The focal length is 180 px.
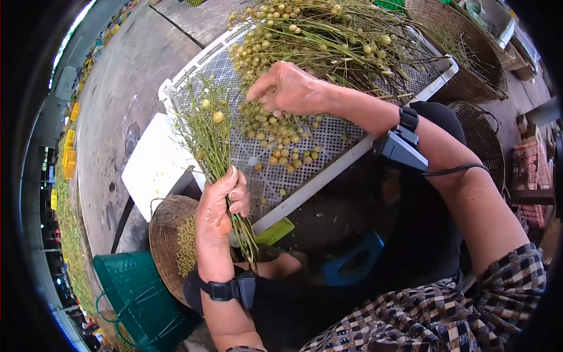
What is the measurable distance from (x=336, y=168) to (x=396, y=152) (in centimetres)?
18.5

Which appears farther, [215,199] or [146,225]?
[146,225]

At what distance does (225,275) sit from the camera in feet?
0.82

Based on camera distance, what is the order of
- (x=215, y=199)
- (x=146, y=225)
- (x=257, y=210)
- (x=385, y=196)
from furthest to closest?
(x=146, y=225) → (x=385, y=196) → (x=257, y=210) → (x=215, y=199)

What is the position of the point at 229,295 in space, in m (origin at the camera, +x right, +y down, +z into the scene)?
(-0.109, 0.198, 0.242)

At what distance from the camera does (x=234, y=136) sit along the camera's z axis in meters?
0.43

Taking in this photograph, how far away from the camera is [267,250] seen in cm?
66.8

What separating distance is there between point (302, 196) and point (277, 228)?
0.41 metres

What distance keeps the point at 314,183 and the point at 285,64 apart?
22.9cm

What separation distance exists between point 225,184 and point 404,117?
0.26 meters

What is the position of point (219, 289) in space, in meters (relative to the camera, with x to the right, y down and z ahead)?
(-0.120, 0.182, 0.235)

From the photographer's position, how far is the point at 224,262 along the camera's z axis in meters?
0.26

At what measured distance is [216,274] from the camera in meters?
0.24

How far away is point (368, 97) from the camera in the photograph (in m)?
0.19

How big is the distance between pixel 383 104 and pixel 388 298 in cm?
27.5

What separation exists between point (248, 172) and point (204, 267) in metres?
0.24

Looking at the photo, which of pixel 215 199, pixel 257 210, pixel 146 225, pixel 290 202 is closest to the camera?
pixel 215 199

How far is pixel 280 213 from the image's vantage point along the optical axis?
359mm

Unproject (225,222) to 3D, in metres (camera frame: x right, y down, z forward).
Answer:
(-0.110, 0.072, 0.270)

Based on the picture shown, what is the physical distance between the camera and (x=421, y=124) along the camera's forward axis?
17.4 centimetres

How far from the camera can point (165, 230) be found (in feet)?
2.41

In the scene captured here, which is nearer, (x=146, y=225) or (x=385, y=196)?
(x=385, y=196)

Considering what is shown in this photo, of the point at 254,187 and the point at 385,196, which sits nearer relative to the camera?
the point at 254,187
